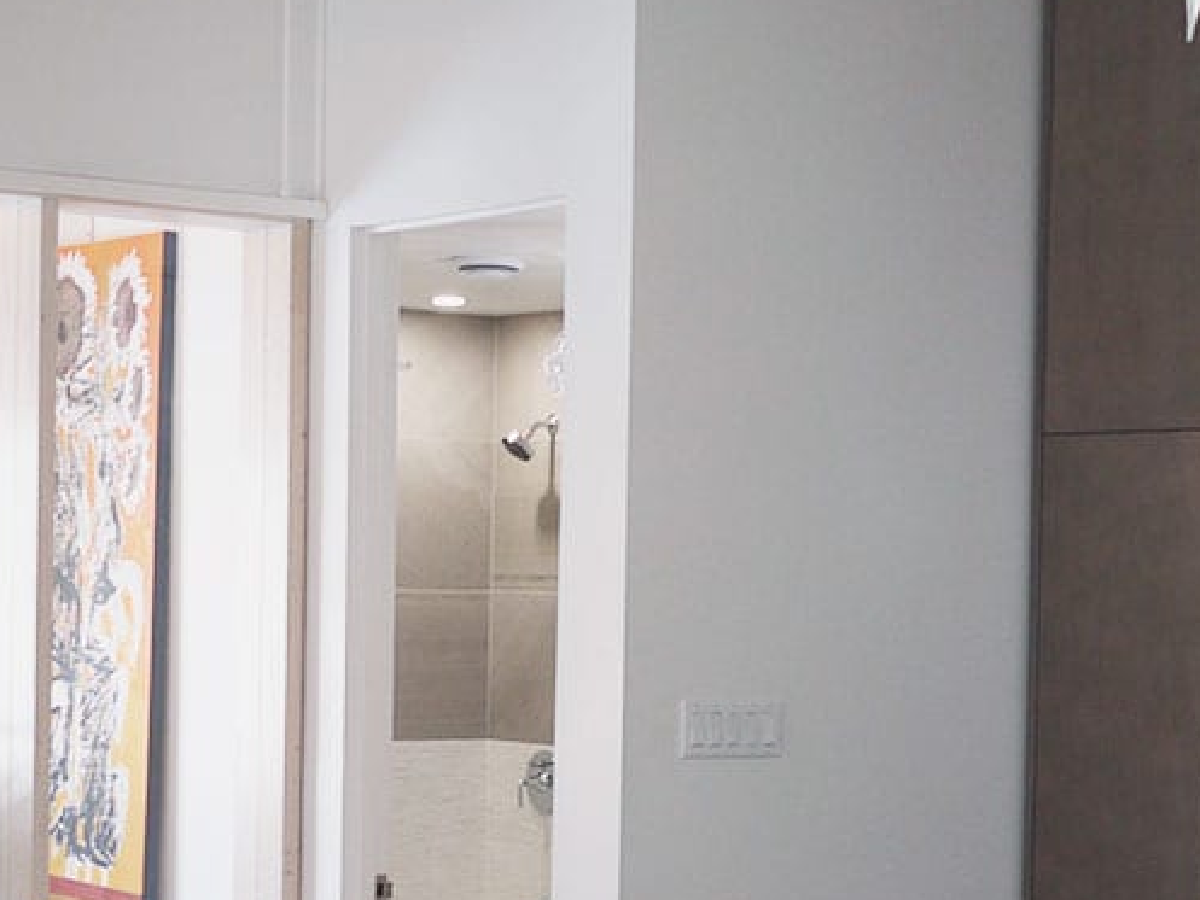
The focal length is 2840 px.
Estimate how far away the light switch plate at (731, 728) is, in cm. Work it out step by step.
Endpoints: (678, 732), (784, 732)
Real size ≈ 21.9 cm
Apparent size = 784 - 678 = 106 px
Distance = focal length * real size / apparent size = 2840 * 21.9 / 106 = 586.8 cm
